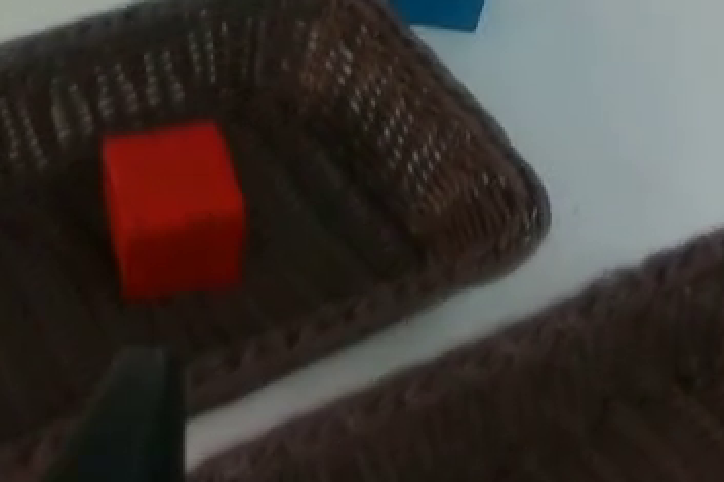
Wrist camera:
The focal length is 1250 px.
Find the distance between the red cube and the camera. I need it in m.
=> 0.493 metres.
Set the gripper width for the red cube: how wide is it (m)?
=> 0.053 metres.
